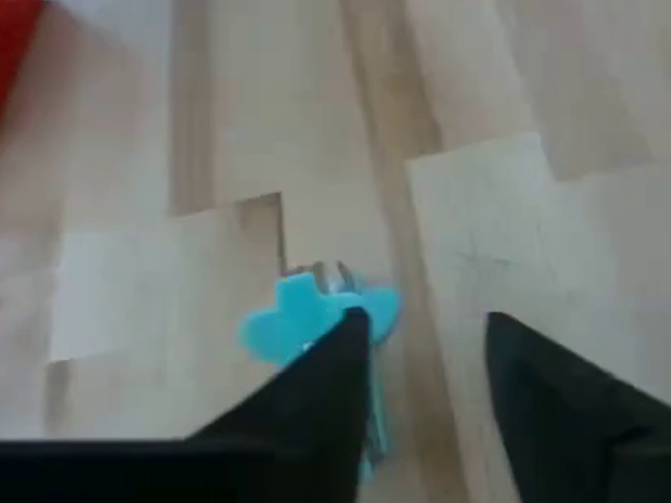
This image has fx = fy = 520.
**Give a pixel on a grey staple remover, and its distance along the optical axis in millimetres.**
I can't find the grey staple remover in this picture.

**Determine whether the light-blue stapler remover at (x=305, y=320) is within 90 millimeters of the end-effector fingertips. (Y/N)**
Y

